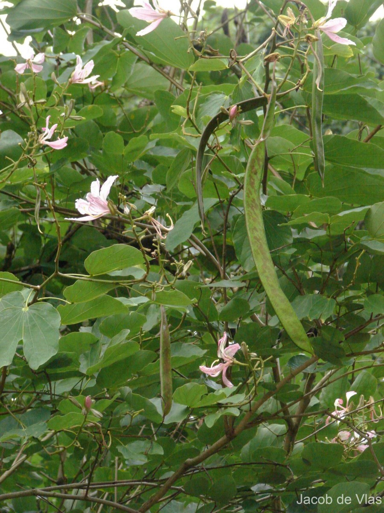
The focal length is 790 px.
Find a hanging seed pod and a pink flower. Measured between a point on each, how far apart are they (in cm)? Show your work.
Hanging seed pod: at (164, 363), depth ≈ 79.2 cm
Pink flower: at (224, 356), depth ≈ 83.8 cm
Difference across the image ≈ 6.2 cm
Depth difference = 83.8 − 79.2 = 4.6 cm
Total distance = √(difference across the image² + depth difference²) = √(6.2² + 4.6²) = 7.7 cm
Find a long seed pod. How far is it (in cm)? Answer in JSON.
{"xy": [260, 235], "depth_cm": 68.7}
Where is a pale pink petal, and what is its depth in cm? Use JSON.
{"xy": [84, 218], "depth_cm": 80.6}
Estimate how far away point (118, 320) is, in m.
0.872
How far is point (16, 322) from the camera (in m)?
0.784
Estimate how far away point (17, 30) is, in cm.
115.3
